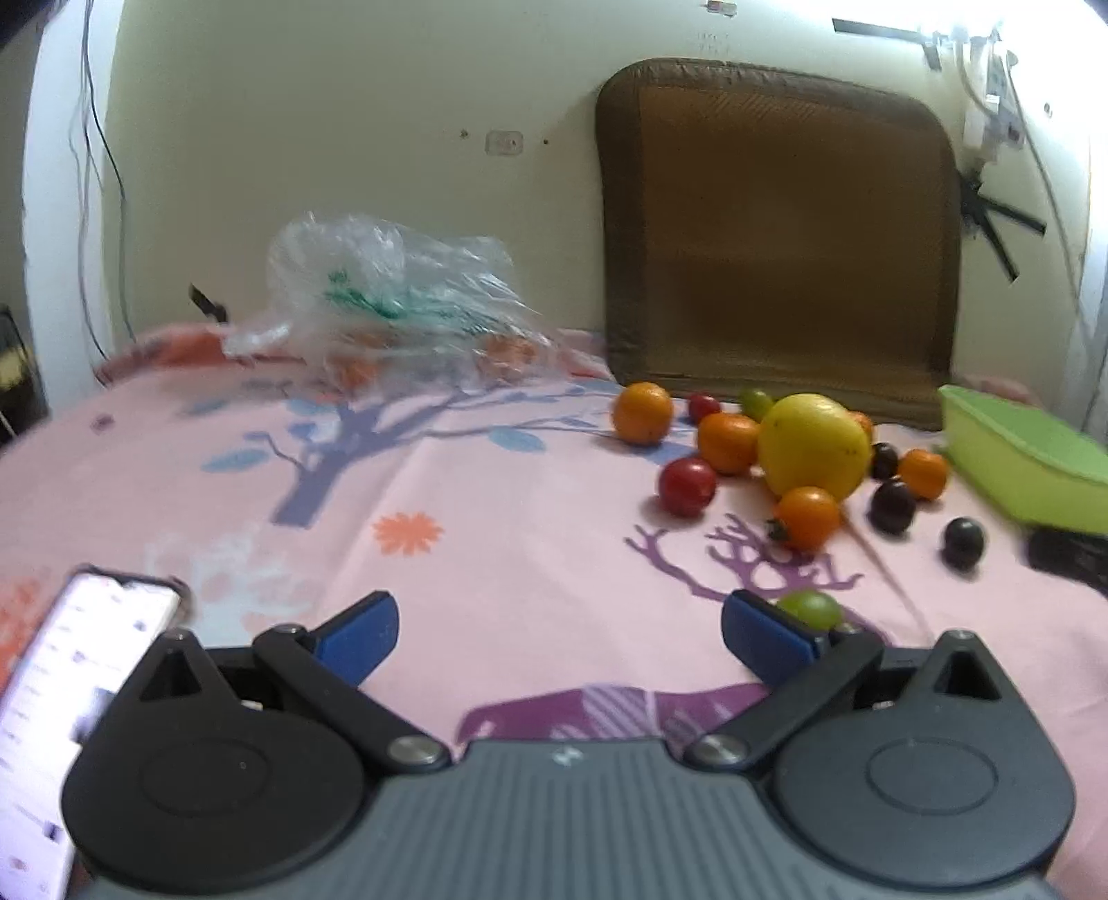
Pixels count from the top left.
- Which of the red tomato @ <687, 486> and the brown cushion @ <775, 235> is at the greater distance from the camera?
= brown cushion
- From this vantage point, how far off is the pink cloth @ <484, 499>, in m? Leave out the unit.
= 0.253
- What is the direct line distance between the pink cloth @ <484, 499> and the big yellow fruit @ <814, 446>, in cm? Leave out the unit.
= 16.5
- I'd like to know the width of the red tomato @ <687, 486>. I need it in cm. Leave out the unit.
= 2.9
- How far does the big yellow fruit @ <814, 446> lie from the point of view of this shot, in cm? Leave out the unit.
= 23.1
